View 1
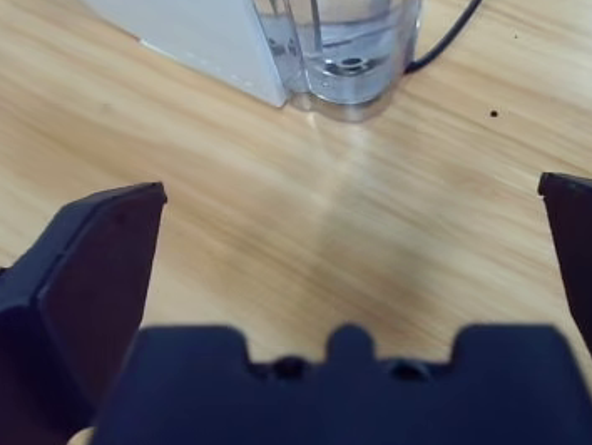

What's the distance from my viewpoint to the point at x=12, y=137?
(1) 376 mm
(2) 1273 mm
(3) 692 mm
(1) 376 mm
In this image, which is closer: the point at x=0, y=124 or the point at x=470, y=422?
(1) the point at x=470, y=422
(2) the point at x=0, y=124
(1) the point at x=470, y=422
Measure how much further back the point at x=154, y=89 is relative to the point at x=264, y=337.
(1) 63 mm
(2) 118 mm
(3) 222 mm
(1) 63 mm
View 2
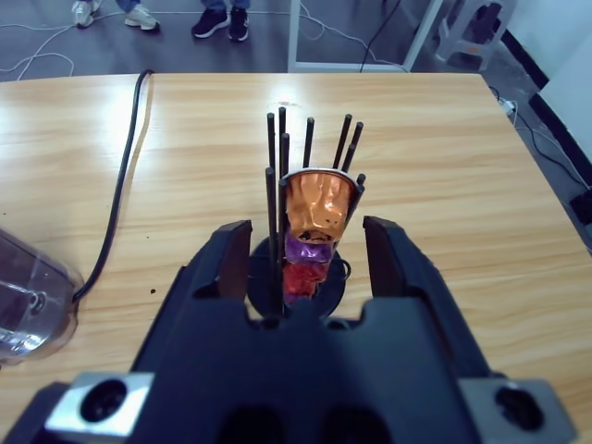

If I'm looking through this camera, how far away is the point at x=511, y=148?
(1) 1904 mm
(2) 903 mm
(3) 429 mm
(3) 429 mm
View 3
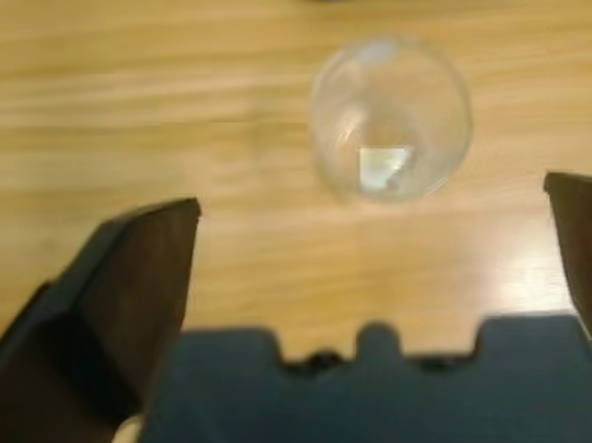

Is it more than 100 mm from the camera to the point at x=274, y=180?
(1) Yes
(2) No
(1) Yes
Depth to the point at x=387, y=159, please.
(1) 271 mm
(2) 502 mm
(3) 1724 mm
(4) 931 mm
(1) 271 mm
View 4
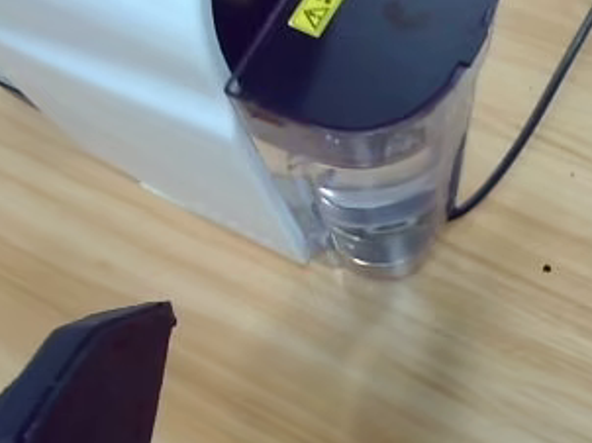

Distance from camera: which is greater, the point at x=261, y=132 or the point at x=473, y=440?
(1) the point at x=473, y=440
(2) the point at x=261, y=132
(1) the point at x=473, y=440
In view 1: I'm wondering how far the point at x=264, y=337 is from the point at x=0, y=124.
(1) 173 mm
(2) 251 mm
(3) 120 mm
(2) 251 mm
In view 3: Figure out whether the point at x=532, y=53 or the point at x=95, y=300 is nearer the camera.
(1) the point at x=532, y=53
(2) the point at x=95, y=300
(2) the point at x=95, y=300
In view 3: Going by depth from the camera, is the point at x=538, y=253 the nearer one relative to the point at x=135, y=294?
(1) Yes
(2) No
(2) No
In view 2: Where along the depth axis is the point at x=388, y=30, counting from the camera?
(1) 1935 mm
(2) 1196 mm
(1) 1935 mm
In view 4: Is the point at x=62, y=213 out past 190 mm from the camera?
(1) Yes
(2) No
(1) Yes
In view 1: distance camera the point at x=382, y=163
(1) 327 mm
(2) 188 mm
(1) 327 mm
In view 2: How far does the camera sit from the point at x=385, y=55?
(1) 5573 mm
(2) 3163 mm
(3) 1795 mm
(3) 1795 mm
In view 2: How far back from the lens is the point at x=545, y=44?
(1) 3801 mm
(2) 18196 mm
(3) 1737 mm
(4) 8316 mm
(3) 1737 mm
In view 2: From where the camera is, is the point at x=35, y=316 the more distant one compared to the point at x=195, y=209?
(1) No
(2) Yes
(1) No
